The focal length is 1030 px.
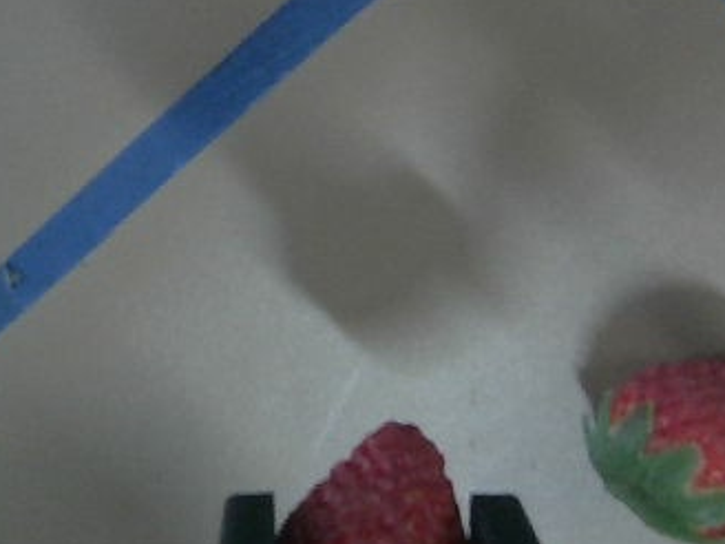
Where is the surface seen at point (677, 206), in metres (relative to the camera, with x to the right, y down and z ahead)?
(0.056, -0.012, 0.185)

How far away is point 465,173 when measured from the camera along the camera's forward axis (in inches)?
7.29

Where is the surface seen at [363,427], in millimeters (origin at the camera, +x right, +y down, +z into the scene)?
(0, 30, 204)

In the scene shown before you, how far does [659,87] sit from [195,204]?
85 mm

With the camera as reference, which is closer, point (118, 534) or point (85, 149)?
point (85, 149)

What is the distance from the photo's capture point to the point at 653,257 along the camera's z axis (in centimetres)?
18.9

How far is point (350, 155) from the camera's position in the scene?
185 mm

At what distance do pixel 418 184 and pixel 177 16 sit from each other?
53mm

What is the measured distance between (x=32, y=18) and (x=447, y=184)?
0.081 metres

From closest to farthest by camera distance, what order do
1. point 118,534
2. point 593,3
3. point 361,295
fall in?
point 593,3 → point 361,295 → point 118,534

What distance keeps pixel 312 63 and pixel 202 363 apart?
63mm

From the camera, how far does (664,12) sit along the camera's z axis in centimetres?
17.3

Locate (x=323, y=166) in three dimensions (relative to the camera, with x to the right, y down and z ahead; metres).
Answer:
(-0.007, -0.019, 0.186)

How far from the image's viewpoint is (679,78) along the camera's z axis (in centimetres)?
17.7

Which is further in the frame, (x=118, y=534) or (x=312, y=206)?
(x=118, y=534)

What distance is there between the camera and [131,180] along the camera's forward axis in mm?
189

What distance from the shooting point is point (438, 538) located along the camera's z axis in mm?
148

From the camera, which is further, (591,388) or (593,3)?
(591,388)

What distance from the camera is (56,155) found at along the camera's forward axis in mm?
188

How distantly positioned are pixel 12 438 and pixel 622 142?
0.439 ft

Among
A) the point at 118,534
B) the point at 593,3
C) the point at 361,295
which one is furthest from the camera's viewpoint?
the point at 118,534

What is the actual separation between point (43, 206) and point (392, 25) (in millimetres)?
74

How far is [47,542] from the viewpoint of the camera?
219 millimetres
